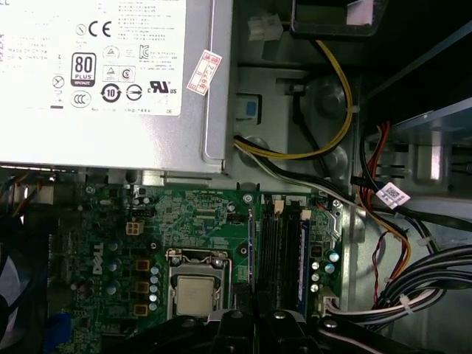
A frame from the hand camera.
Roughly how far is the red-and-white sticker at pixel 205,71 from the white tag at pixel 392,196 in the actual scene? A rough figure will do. Roughly 12 centimeters
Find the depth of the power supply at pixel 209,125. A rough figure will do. Roughly 10 centimeters
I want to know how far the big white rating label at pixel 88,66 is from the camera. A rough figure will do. Roughly 10 centimeters
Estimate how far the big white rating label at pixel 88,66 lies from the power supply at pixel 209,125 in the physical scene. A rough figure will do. Roughly 5 centimeters
